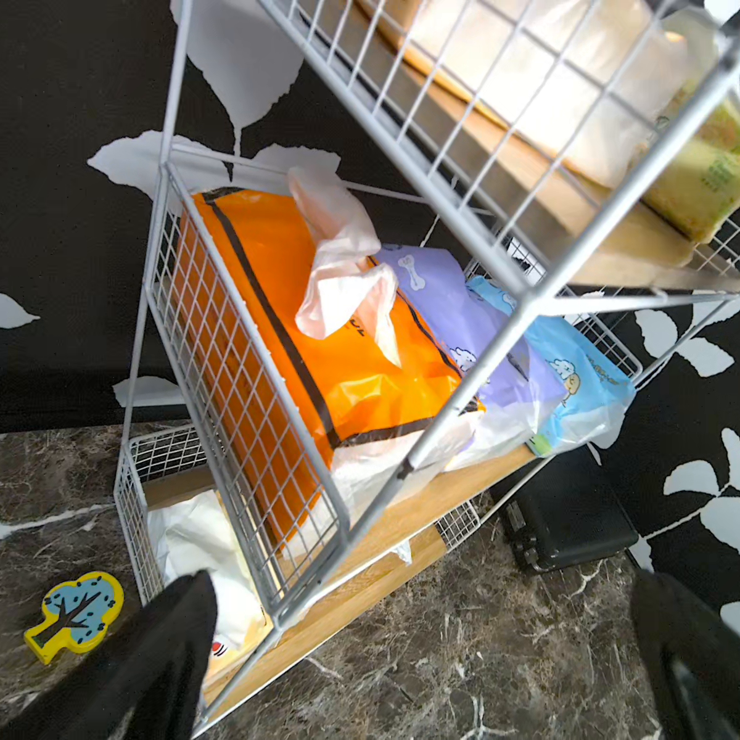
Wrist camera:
tcp to the orange pack at (362, 399) along the approach axis, how far Answer: 7 centimeters.
how much further does the gripper need to advance to be level with the lilac pack at (522, 394) Answer: 15 centimeters.
Sideways move to line up with the lilac pack at (522, 394), please. Answer: 5 centimeters to the right.
Calculate the end-effector-frame translation, excluding approach, that aligns the gripper with the orange pack at (362, 399). Answer: 3 centimeters to the left, then 0 centimeters up.
